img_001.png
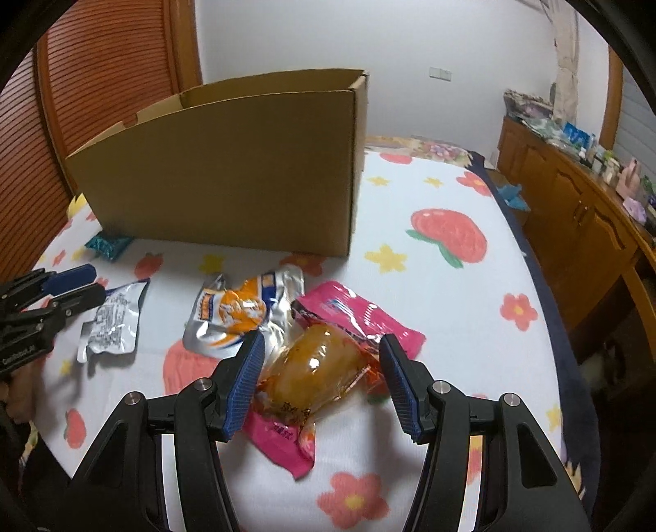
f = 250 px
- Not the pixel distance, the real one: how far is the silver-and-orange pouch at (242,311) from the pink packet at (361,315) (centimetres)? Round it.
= 7
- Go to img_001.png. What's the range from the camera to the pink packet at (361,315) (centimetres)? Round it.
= 14
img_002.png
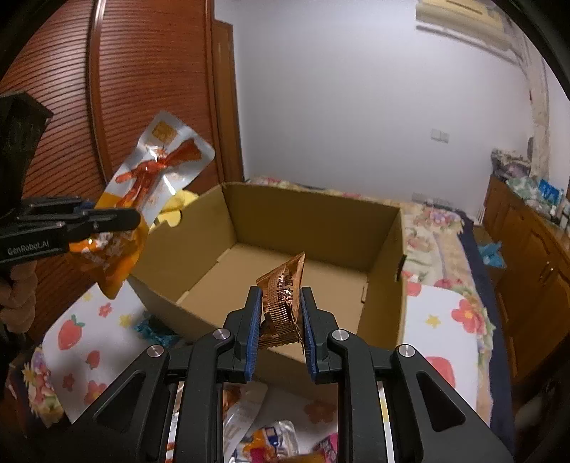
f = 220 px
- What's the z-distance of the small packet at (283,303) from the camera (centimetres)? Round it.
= 11
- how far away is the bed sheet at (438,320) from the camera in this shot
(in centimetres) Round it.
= 24
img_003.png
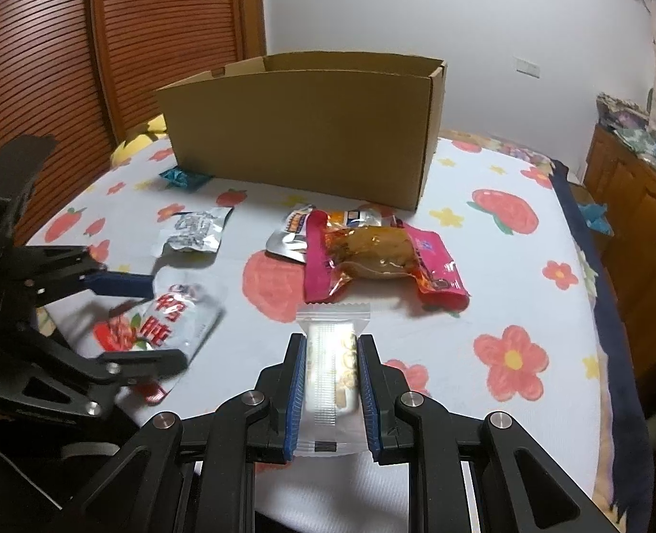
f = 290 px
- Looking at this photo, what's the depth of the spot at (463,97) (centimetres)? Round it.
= 163
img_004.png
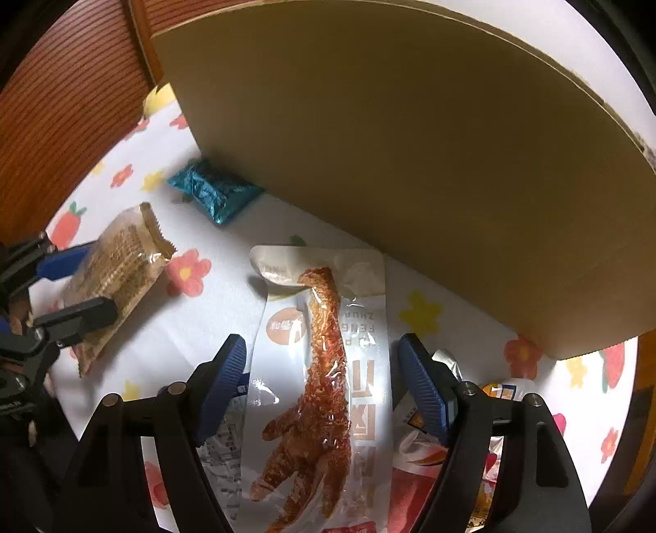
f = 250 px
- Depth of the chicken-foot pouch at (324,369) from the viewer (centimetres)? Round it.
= 10
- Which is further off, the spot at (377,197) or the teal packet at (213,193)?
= teal packet at (213,193)
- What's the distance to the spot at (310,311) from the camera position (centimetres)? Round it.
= 12
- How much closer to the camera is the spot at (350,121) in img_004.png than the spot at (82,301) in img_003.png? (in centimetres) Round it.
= 12
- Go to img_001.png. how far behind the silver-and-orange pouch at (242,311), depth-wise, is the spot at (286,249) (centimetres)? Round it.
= 5
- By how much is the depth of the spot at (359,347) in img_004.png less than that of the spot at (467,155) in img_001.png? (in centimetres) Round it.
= 94
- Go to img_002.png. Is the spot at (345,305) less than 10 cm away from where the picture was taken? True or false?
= false
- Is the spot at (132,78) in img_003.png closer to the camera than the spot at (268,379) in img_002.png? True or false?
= false
